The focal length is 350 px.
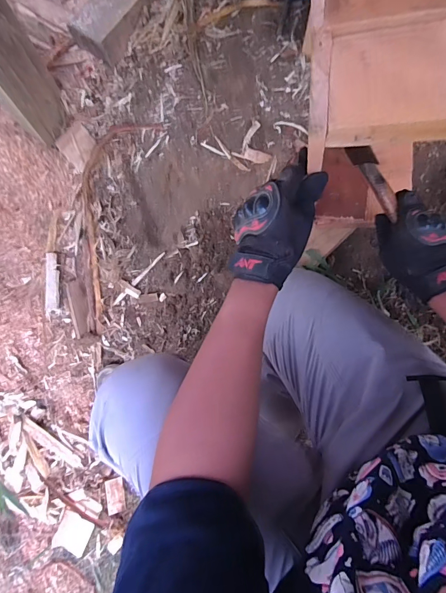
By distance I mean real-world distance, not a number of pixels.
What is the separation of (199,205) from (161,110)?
0.738 ft

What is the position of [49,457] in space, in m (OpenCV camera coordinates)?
(-0.432, 0.402, 0.868)

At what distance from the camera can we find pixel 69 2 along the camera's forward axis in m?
0.82

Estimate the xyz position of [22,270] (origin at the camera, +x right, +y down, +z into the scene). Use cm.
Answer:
(-46.4, -6.0, 81.3)

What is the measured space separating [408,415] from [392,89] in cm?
37.9

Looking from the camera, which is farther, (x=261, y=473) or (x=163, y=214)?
(x=163, y=214)

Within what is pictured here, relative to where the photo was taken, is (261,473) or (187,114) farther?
(187,114)

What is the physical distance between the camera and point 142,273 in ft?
2.81

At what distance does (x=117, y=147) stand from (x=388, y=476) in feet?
2.70

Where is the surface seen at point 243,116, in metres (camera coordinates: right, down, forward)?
(0.046, -0.397, 0.773)

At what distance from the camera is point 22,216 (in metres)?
0.82

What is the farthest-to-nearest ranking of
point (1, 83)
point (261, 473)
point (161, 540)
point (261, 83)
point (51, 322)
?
point (51, 322), point (261, 83), point (1, 83), point (261, 473), point (161, 540)

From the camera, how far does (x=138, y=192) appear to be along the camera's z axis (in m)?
0.84

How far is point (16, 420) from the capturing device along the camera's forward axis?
0.84 metres

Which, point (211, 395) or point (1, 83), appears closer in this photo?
point (211, 395)

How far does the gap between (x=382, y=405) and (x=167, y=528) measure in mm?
313

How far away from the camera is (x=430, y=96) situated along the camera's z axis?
11.72 inches

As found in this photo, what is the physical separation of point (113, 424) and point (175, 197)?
22.12 inches

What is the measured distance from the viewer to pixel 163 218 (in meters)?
0.84

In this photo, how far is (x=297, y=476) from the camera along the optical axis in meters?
0.44

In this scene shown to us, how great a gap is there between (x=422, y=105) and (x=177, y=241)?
0.60 meters

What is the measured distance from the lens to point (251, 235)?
403 millimetres

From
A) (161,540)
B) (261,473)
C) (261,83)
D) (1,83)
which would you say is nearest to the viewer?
(161,540)
